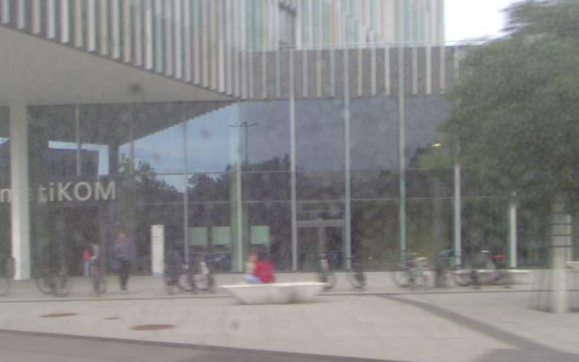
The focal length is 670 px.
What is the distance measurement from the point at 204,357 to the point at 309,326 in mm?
3043

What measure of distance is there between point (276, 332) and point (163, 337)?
1.77 metres

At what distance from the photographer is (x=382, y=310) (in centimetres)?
1323

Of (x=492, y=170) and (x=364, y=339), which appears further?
(x=492, y=170)

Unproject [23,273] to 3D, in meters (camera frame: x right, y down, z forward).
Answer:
(-12.01, 3.95, 29.06)

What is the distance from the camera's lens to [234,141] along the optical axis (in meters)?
31.9

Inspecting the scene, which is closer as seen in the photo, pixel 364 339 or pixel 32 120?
pixel 364 339

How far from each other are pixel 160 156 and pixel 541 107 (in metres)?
22.5

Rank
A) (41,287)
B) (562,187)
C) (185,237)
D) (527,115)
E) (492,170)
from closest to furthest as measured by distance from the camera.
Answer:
1. (492,170)
2. (562,187)
3. (527,115)
4. (41,287)
5. (185,237)

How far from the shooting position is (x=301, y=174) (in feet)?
105

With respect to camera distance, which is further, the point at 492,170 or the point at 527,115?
the point at 527,115

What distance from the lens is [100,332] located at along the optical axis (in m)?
11.0

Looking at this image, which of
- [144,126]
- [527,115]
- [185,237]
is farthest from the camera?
[144,126]

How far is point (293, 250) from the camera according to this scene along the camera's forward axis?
3126 cm

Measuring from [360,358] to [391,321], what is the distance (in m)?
3.38

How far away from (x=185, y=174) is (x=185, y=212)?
67.4 inches

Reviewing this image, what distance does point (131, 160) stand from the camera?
31.0m

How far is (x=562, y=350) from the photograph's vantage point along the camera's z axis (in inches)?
333

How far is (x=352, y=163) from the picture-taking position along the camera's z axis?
32.1 m

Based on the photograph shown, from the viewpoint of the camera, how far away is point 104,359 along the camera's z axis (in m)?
8.35

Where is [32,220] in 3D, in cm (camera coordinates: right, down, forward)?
(-1261, 178, 3186)

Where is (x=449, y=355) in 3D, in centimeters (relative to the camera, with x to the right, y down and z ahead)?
(194, 205, 828)

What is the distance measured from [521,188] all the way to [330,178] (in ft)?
65.0
